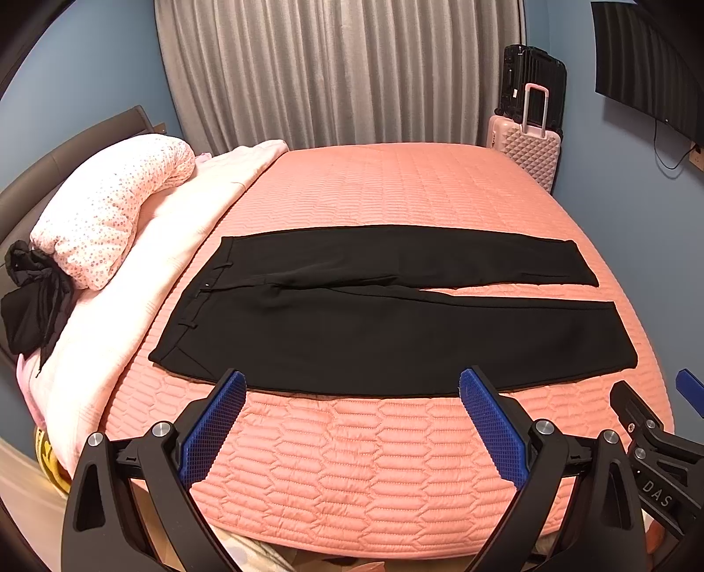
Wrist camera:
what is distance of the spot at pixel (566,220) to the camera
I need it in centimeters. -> 63.5 centimeters
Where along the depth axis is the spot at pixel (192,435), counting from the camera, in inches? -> 2.6 inches
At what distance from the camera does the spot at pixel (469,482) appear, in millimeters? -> 263 millimeters
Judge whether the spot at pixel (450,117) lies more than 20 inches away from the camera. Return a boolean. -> true
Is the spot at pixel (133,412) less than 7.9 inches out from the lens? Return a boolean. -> false
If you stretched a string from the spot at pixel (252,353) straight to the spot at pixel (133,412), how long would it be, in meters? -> 0.277 meters
